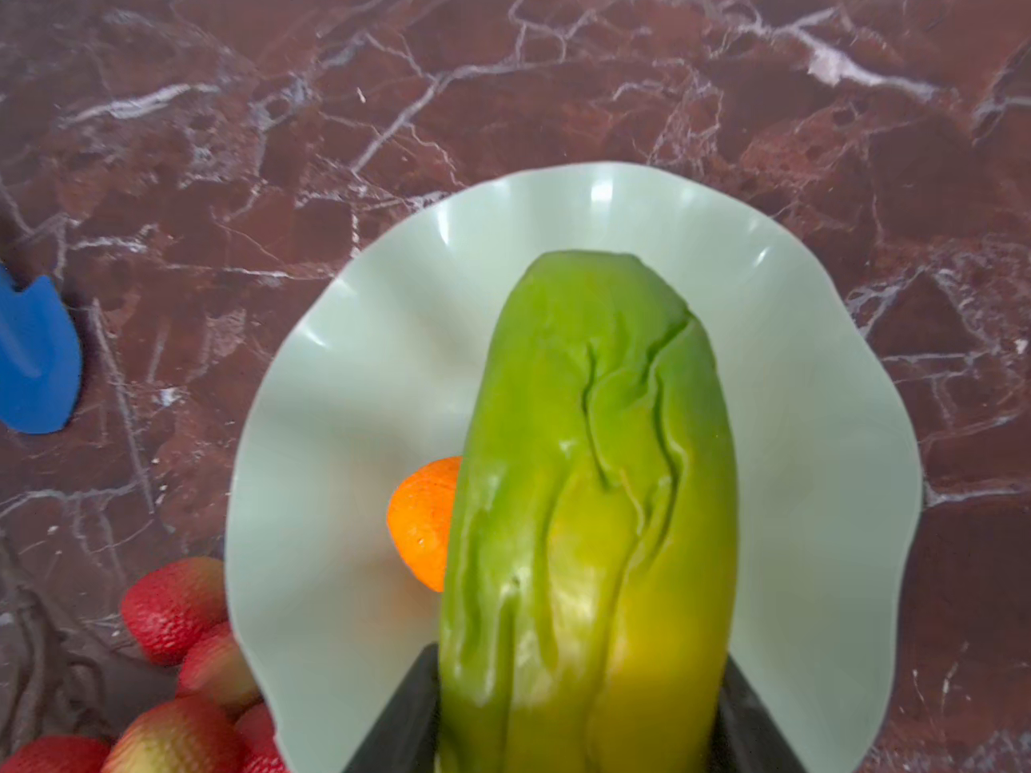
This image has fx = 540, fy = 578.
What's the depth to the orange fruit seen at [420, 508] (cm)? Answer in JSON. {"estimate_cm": 19.4}
